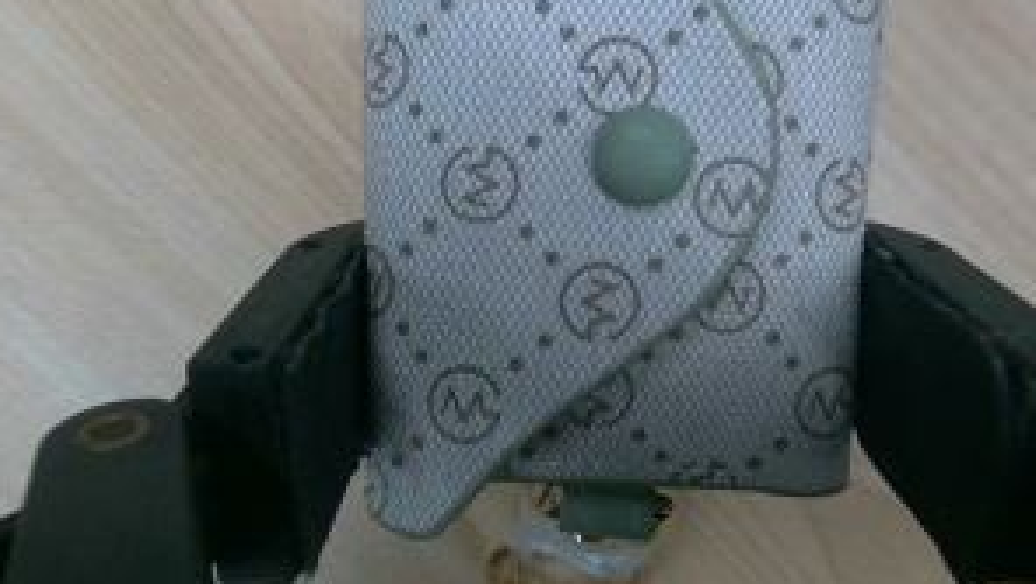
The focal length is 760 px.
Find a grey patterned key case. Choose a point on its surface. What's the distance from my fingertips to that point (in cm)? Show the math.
Where the fingertips would meet: pixel (605, 267), depth ≈ 11.2 cm
Grey patterned key case: pixel (617, 134), depth ≈ 7.9 cm
Ahead = object depth - fingertip depth = 7.9 - 11.2 = -3.3 cm
Right of the fingertips ≈ -0.1 cm
Down from the fingertips ≈ -1.6 cm
Straight-line distance = √(ahead² + right² + down²) = √((-3.3)² + (-0.1)² + (-1.6)²) = 3.7 cm
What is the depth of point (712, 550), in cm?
13.7
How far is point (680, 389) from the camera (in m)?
0.085
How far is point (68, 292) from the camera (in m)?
0.129
